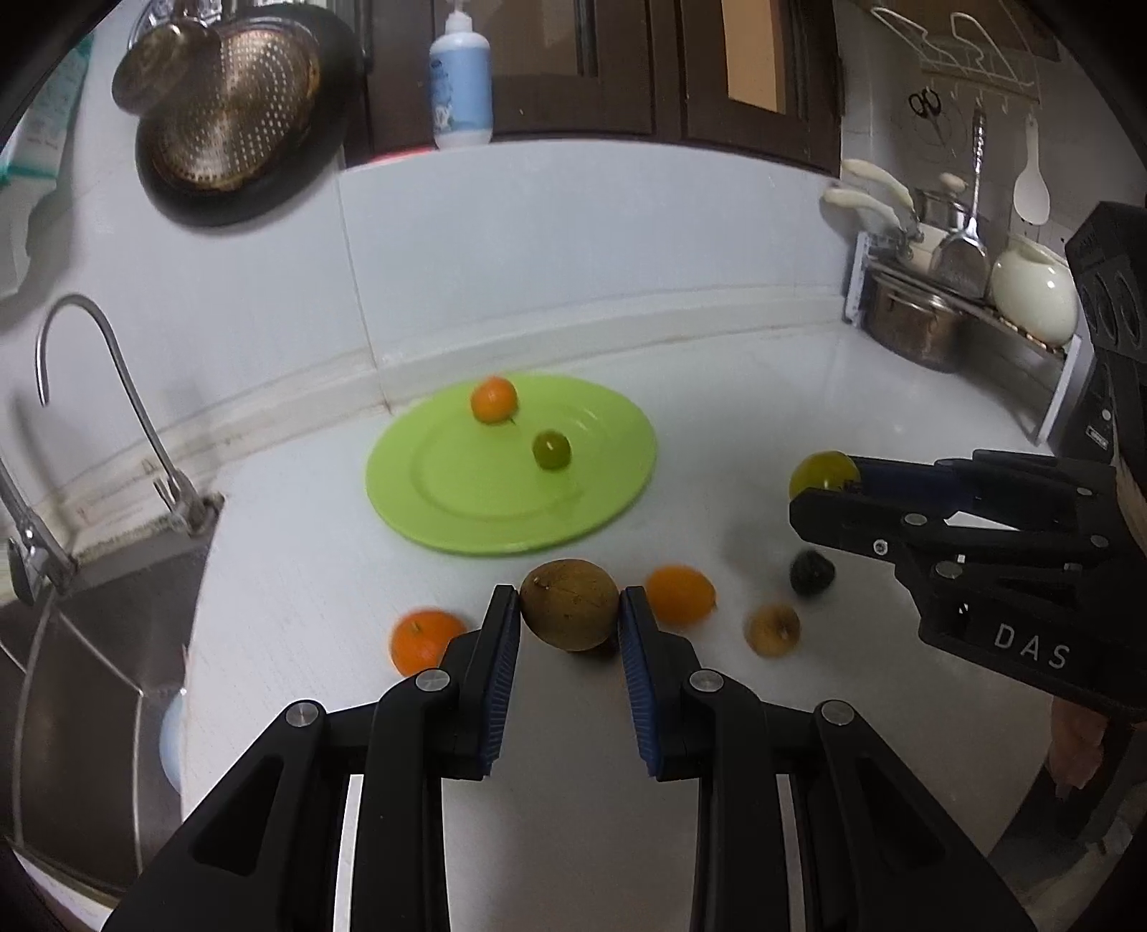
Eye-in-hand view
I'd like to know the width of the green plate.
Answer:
21.4 cm
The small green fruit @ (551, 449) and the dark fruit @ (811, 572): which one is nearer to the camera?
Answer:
the dark fruit
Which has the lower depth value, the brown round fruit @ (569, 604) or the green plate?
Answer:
the brown round fruit
